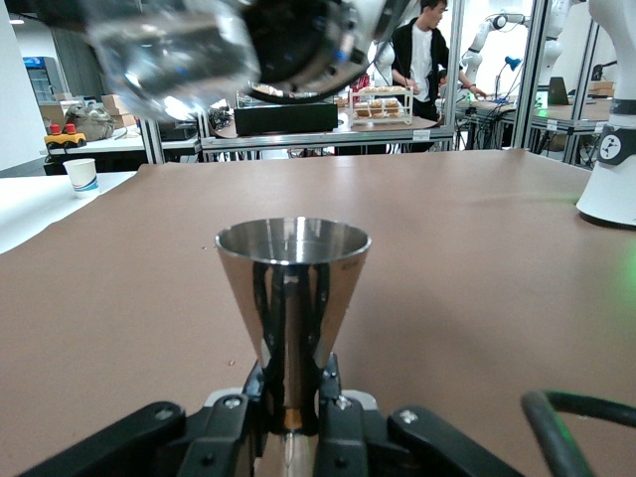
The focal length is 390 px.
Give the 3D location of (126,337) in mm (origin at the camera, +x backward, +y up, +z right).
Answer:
(-386, -95, -196)

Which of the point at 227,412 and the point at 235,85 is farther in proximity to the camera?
the point at 235,85

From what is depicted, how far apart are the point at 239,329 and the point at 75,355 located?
0.155 m

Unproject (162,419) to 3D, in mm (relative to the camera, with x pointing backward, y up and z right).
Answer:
(-108, -50, -45)

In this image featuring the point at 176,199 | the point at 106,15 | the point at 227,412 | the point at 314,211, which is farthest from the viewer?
the point at 176,199

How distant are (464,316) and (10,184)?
4.176 feet

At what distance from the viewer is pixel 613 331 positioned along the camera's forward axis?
0.366 meters

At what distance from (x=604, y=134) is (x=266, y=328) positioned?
702 millimetres

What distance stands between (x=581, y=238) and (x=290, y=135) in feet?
4.614

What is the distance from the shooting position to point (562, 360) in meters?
0.332

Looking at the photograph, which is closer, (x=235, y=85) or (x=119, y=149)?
(x=235, y=85)

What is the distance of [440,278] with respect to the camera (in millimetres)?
473

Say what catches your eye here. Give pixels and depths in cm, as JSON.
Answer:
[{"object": "jigger", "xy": [292, 298], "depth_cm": 10.1}, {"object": "cup", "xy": [174, 49], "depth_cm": 17.4}]

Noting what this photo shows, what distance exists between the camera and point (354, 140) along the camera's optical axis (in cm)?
181.7

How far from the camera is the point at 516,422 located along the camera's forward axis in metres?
0.274

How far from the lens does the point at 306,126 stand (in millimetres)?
1826

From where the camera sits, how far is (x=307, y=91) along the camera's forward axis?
0.895 feet

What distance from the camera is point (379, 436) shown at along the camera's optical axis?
11.1 cm
